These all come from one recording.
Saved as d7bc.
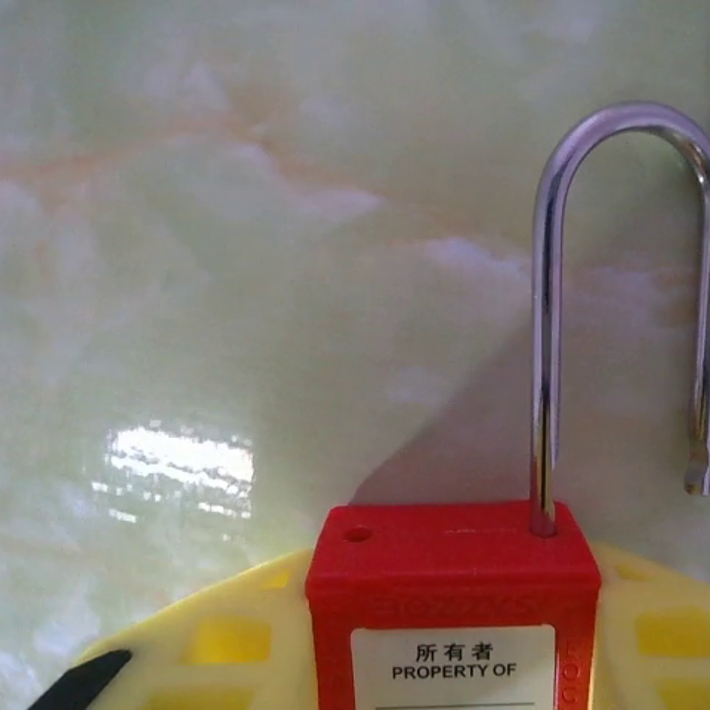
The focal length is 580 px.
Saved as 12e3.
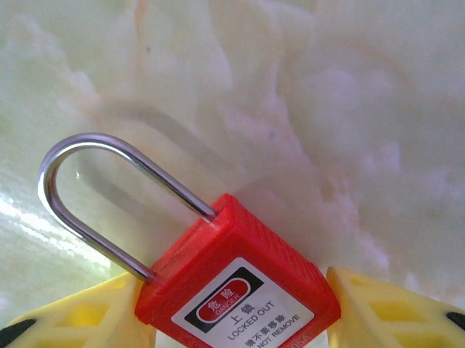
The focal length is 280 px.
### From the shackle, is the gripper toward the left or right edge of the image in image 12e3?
right

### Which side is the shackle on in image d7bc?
right

